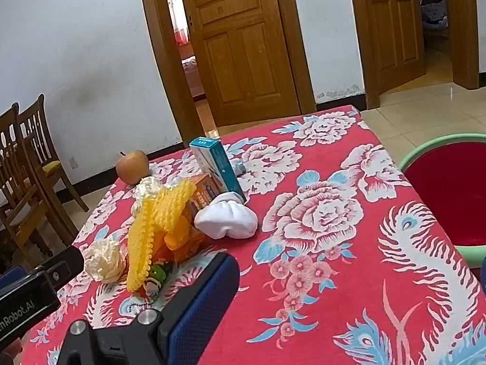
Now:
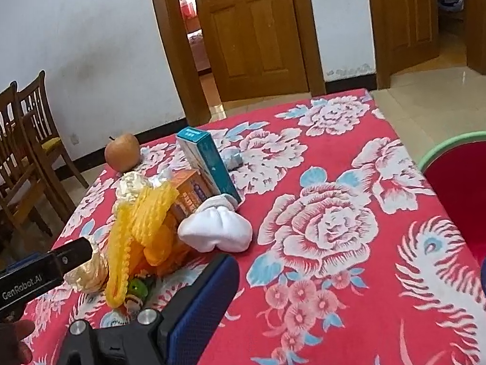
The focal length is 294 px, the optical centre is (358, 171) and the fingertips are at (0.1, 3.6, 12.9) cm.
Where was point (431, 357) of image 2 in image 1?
[409, 308]
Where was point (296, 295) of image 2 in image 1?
[296, 267]
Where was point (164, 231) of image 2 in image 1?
[183, 220]
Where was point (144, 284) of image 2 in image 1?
[162, 269]
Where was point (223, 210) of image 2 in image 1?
[232, 203]
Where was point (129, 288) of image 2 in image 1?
[149, 272]
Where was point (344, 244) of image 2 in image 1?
[335, 226]
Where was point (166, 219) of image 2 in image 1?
[184, 210]
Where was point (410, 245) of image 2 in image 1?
[390, 224]
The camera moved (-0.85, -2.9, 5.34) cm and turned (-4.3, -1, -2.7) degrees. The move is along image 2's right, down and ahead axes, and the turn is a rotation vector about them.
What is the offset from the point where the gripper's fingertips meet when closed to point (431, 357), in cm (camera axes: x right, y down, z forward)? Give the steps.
Same point in image 1: (409, 308)
Lens distortion: too large to triangulate
Depth ≈ 15.6 cm
Right of the camera ≈ 4.6 cm
Down from the camera ≈ 11.9 cm
Offset = (right, down, depth) − fingertips = (4.6, 11.9, 15.6) − (0.1, 3.6, 12.9) = (4.5, 8.3, 2.7) cm
Is that point where the fingertips would close? no
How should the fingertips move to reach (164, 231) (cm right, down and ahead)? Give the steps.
Same point in image 1: (183, 220)
Lens distortion: too large to triangulate
Depth ≈ 20.8 cm
Right of the camera ≈ -16.6 cm
Down from the camera ≈ 5.1 cm
Offset = (right, down, depth) − fingertips = (-16.6, 5.1, 20.8) − (0.1, 3.6, 12.9) = (-16.7, 1.5, 7.9) cm
Is that point where the fingertips would close? no
